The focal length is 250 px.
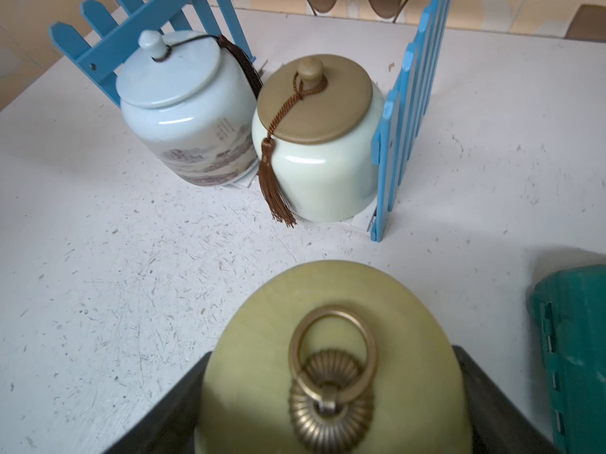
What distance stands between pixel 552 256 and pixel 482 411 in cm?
25.7

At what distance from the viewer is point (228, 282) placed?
29.5 cm

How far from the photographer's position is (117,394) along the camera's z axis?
272 millimetres

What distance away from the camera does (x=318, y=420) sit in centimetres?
6.5

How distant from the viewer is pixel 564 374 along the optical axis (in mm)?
166

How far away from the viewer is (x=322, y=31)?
18.00 inches

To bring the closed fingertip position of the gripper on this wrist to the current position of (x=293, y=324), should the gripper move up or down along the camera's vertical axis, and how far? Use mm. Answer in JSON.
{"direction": "up", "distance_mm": 20}

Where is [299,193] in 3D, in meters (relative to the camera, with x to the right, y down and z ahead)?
(-0.002, -0.029, 0.233)

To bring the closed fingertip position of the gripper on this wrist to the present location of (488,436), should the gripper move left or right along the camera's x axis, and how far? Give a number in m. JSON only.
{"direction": "right", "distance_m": 0.041}

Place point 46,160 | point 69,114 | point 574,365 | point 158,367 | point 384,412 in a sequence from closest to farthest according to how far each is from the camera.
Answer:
point 384,412
point 574,365
point 158,367
point 46,160
point 69,114

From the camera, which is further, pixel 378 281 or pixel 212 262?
pixel 212 262

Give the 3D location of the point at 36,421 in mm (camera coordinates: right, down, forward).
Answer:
(-254, 175, 279)

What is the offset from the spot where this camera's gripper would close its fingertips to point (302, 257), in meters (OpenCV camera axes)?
(-0.010, -0.017, 0.193)

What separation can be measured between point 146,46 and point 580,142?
1.550ft

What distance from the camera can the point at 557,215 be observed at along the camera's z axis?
0.24 meters

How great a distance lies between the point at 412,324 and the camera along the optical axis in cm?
7.7

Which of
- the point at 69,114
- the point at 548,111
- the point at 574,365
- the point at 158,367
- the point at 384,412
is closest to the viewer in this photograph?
the point at 384,412

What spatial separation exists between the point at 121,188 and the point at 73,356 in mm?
199

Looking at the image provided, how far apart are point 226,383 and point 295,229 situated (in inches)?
9.00

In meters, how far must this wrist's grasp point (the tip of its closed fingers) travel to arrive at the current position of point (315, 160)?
0.14

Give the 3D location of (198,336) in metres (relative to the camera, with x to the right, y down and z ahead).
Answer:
(-0.106, 0.105, 0.278)

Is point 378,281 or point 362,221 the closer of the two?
point 378,281

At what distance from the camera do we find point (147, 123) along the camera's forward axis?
9.45 inches

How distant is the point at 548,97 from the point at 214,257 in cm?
47.2

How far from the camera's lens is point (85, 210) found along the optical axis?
1.256 feet

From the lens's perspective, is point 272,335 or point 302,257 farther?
point 302,257

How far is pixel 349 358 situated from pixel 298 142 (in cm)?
15.8
